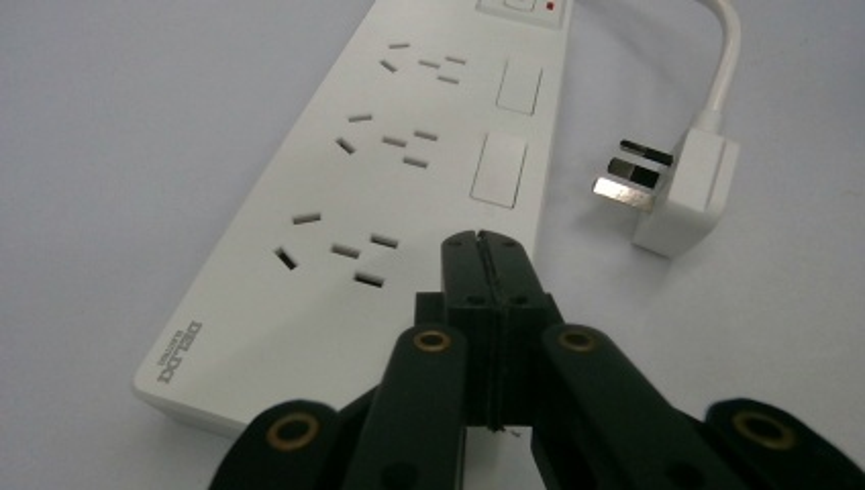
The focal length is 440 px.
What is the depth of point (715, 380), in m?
0.136
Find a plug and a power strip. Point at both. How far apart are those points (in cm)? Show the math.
Plug: at (674, 186), depth ~ 13.4 cm
Power strip: at (409, 164), depth ~ 14.0 cm
Offset across the image ~ 8.1 cm
Depth offset = 14.0 - 13.4 = 0.6 cm
Total distance = sqrt(offset across the image**2 + depth offset**2) = sqrt(8.1**2 + 0.6**2) = 8.1 cm
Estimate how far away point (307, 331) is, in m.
0.108
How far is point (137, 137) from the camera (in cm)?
16.9
